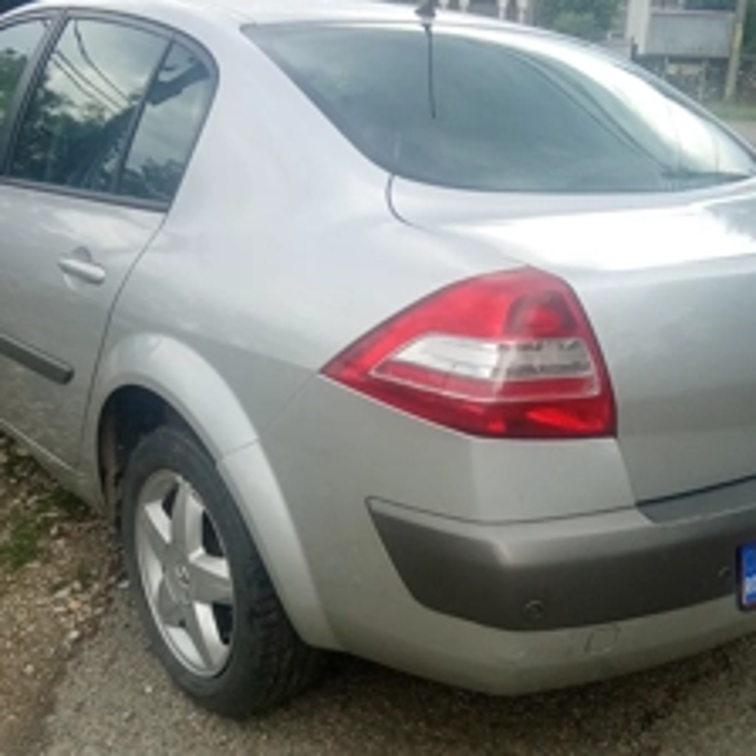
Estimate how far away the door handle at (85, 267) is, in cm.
230.6
